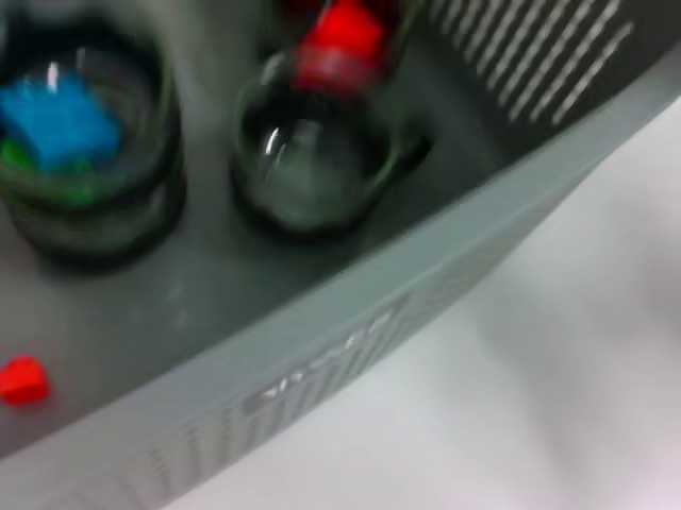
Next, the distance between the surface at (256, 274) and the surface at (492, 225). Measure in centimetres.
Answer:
17.4 cm or so.
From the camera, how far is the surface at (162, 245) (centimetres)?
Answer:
I'd say 30.4 cm.
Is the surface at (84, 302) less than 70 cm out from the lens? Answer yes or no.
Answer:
yes
